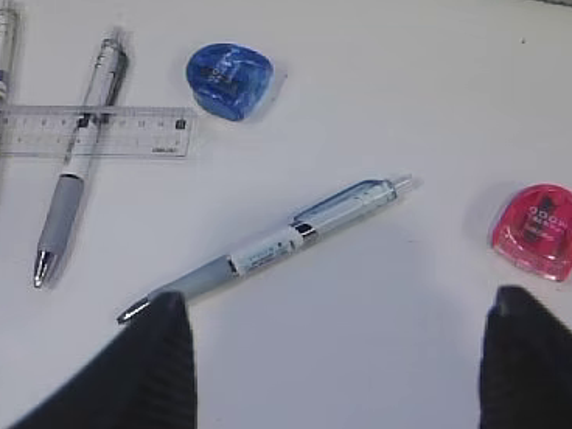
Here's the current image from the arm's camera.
- the pink pencil sharpener at pixel (543,232) left-right offset: right: 3.8 in
- estimated depth of the pink pencil sharpener at pixel (543,232): 13.3 in
